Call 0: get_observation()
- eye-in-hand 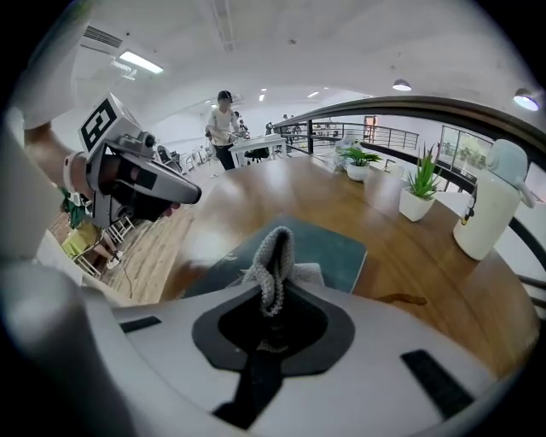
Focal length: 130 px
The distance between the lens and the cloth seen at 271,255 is 10 centimeters.
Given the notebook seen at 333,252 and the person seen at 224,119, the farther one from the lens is the person.
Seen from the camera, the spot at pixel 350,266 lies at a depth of 12 centimeters.
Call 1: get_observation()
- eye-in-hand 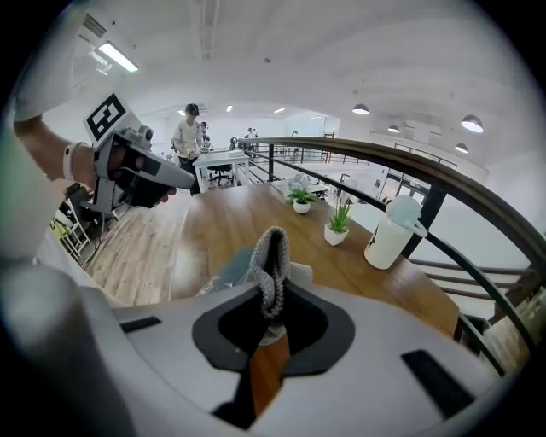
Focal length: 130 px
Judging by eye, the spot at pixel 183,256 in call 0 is 18 centimeters from the camera.
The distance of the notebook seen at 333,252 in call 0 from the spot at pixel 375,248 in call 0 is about 7 centimeters.
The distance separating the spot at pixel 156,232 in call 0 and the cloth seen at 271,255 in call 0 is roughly 242 centimeters.
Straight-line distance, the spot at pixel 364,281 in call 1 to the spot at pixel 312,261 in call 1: 13 centimeters.
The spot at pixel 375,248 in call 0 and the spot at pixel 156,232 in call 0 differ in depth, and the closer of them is the spot at pixel 375,248 in call 0.
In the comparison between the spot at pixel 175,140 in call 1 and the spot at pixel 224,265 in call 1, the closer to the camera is the spot at pixel 224,265 in call 1.
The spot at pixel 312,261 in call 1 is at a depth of 30 centimeters.
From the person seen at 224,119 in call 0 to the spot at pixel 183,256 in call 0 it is 205 centimeters.
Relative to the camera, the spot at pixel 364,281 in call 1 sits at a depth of 24 centimeters.
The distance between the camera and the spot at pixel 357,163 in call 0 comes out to 29 centimeters.
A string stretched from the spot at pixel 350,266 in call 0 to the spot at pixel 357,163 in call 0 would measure 29 centimeters.
